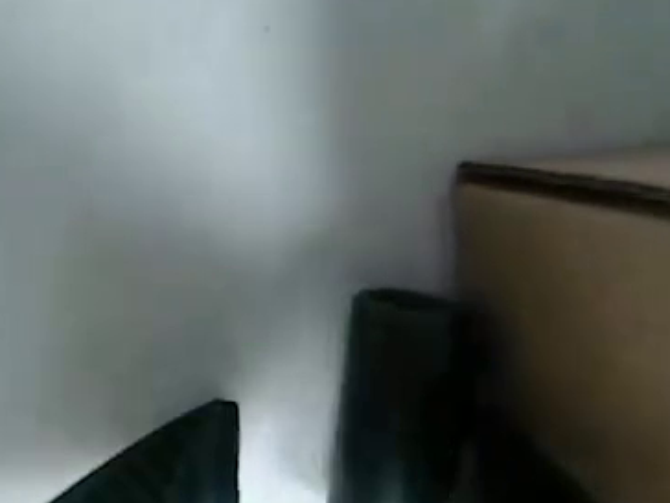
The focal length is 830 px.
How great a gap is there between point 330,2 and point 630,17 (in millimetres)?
50

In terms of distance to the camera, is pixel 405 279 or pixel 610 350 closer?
pixel 610 350

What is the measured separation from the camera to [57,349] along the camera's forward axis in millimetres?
115

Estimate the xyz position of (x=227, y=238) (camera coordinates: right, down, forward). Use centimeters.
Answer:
(-1.6, -0.2, 11.9)

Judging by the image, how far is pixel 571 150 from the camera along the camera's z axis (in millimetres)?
137

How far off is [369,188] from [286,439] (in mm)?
41

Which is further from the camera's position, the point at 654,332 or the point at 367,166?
the point at 367,166

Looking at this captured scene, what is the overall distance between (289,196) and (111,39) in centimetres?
3.2

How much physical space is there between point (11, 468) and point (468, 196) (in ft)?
0.258

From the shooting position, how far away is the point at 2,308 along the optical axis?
0.366ft

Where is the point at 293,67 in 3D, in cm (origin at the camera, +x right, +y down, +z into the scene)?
(-0.6, -2.6, 11.8)

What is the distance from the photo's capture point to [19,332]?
113 mm

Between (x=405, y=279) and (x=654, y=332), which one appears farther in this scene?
(x=405, y=279)

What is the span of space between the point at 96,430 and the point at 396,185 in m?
0.058

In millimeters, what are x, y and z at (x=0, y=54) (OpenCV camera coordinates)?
(-43, -25, 106)

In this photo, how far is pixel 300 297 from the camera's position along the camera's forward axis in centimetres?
12.5

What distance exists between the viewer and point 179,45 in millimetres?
113

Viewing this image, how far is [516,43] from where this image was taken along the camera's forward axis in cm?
12.9

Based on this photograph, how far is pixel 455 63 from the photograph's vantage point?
0.126 meters

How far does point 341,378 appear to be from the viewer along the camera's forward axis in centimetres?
13.0

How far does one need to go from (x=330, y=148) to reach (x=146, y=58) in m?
0.029
